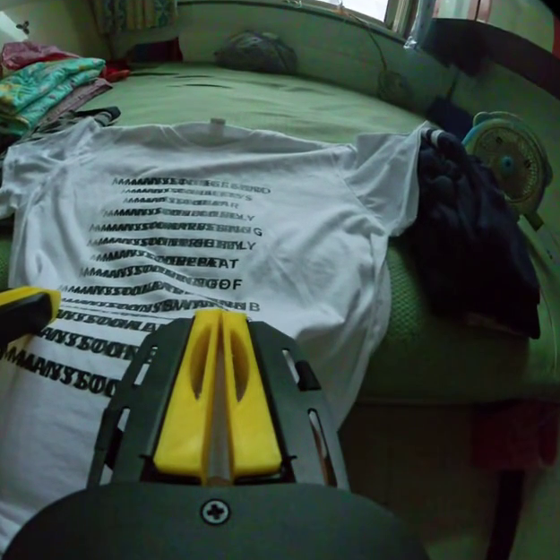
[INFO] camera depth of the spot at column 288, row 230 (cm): 36.1
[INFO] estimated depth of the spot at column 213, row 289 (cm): 29.1
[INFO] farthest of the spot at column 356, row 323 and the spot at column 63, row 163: spot at column 63, row 163
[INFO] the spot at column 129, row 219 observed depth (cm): 33.2
